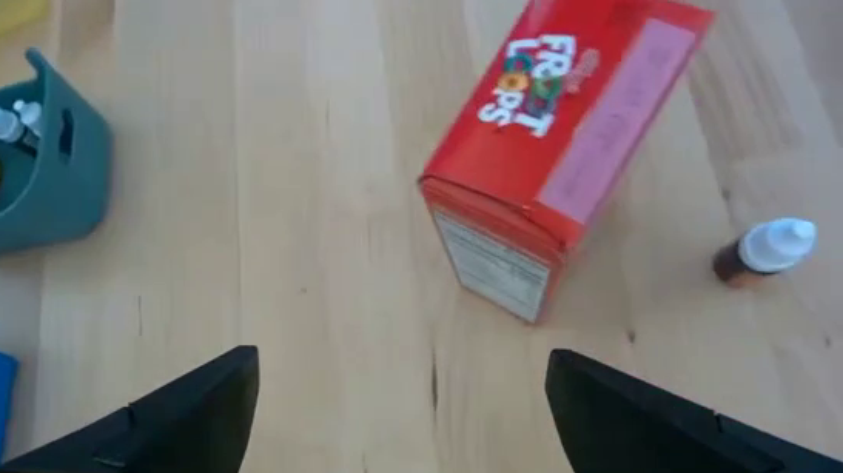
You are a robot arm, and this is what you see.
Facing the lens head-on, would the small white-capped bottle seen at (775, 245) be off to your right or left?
left
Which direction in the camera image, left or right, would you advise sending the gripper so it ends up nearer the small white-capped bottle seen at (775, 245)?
right
